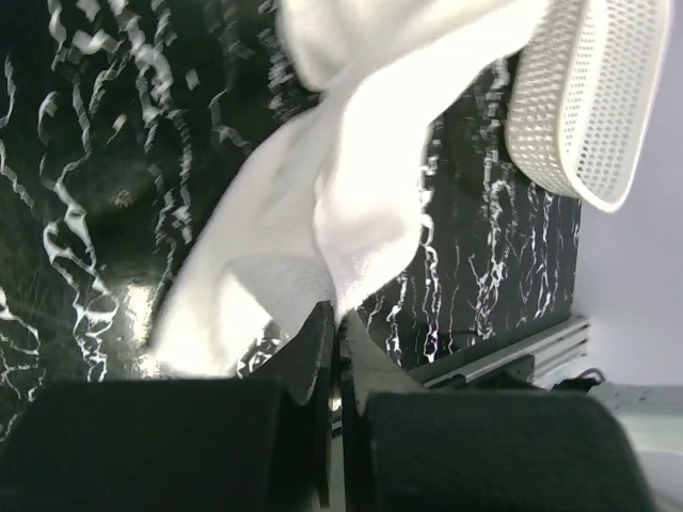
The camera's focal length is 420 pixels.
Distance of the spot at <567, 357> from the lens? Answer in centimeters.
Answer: The camera is 75.0 cm from the spot at <567, 357>.
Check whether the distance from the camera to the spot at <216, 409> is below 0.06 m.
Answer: yes
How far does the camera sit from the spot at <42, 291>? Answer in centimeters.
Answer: 25.7 cm or so.
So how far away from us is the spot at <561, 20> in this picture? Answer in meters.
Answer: That's 0.477 m.
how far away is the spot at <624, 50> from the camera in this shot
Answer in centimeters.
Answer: The camera is 62.3 cm from the spot at <624, 50>.
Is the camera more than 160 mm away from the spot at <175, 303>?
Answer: yes
